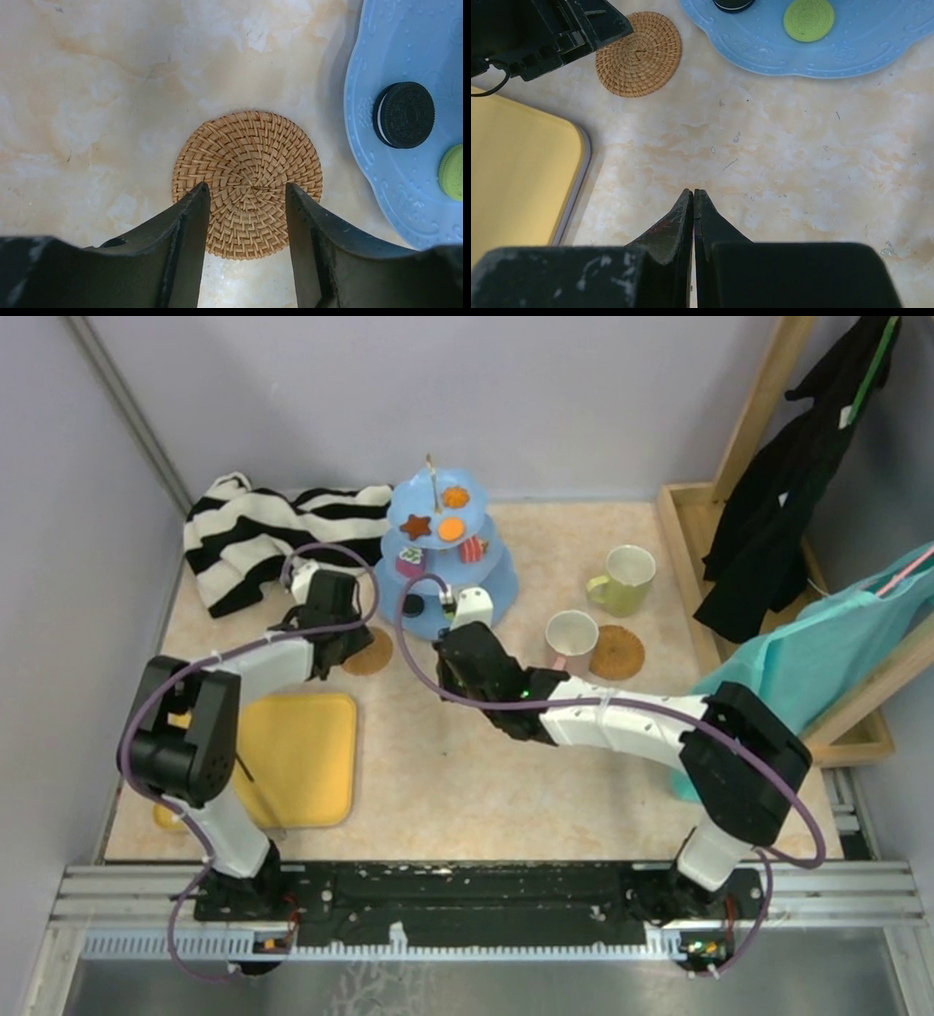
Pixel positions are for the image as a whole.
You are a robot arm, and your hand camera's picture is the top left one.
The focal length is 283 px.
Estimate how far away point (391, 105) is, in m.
0.185
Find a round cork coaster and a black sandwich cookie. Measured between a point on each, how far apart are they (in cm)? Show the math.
Round cork coaster: at (247, 183), depth ≈ 17.8 cm
Black sandwich cookie: at (404, 115), depth ≈ 19.0 cm
Offset in the image plane ≈ 11.6 cm
Depth offset = 19.0 - 17.8 = 1.2 cm
Distance = √(offset in the image plane² + depth offset²) = √(11.6² + 1.2²) = 11.7 cm
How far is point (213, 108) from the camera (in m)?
0.171
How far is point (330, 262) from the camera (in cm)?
6.6
